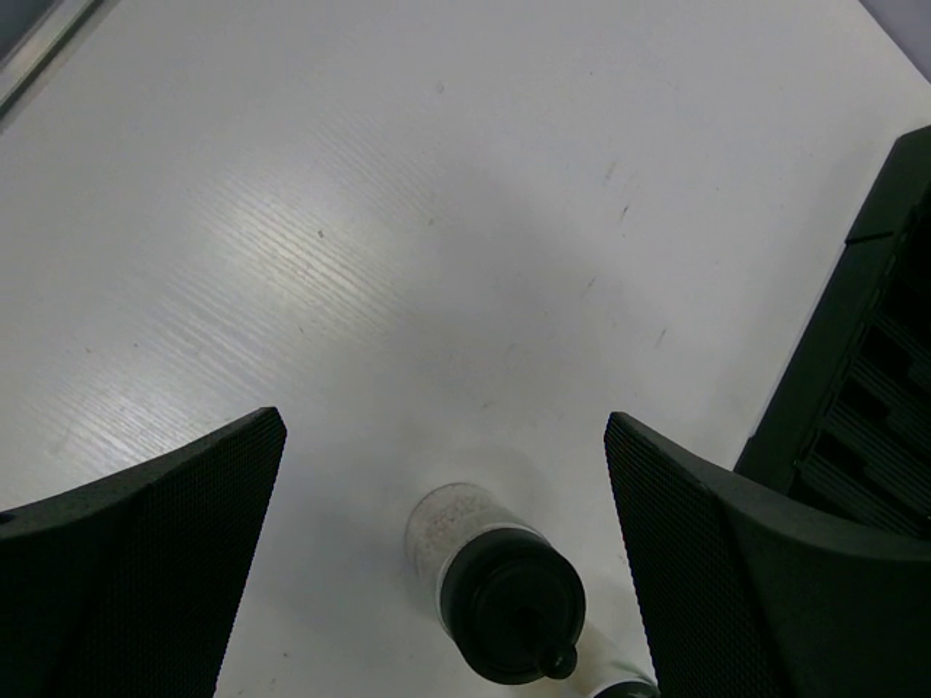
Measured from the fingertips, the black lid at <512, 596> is 5 inches away.
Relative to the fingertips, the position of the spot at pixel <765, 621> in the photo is lower.
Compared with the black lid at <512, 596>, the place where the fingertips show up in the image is higher.
